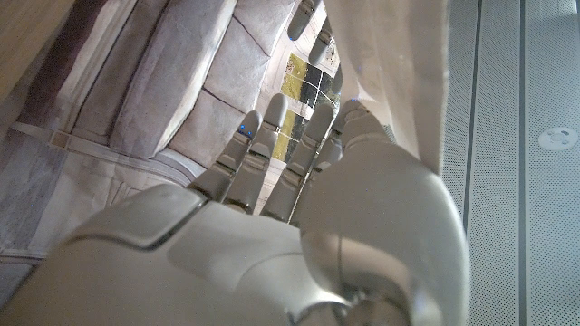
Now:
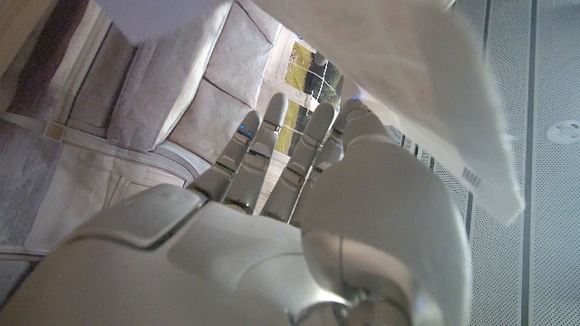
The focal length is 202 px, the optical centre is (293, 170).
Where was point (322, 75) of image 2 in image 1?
[317, 85]
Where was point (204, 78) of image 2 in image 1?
[203, 88]
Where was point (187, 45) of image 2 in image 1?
[187, 58]
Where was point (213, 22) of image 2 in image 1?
[212, 36]
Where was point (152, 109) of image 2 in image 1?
[153, 118]
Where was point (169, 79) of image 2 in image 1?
[170, 90]
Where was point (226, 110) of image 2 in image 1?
[224, 119]
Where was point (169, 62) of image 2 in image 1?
[169, 73]
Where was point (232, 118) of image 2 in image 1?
[230, 126]
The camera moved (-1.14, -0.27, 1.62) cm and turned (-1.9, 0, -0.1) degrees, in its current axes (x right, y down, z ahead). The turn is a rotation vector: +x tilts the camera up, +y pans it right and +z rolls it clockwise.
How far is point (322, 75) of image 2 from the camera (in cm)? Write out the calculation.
Same point in image 1: (317, 85)
Lens distortion: small, but non-square pixels can throw off triangulation
Depth ≈ 64.0 cm
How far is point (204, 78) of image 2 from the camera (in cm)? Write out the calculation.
Same point in image 1: (203, 88)
Lens distortion: small, but non-square pixels can throw off triangulation
Depth ≈ 45.4 cm
